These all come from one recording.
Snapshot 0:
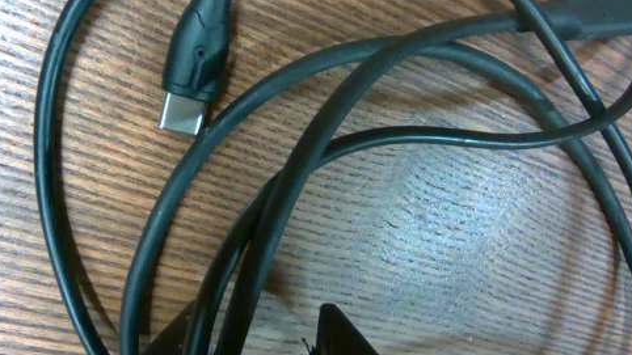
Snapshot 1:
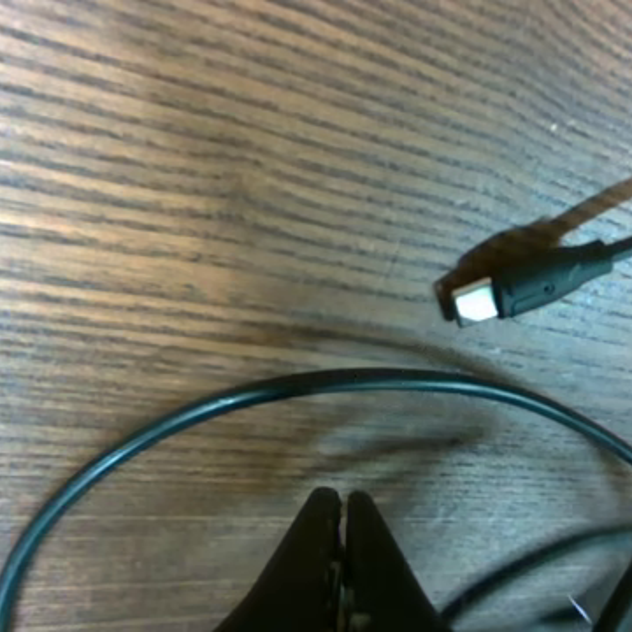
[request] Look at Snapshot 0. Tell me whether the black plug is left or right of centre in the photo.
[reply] Left
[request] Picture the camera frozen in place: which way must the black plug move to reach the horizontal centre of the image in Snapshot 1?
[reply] Left
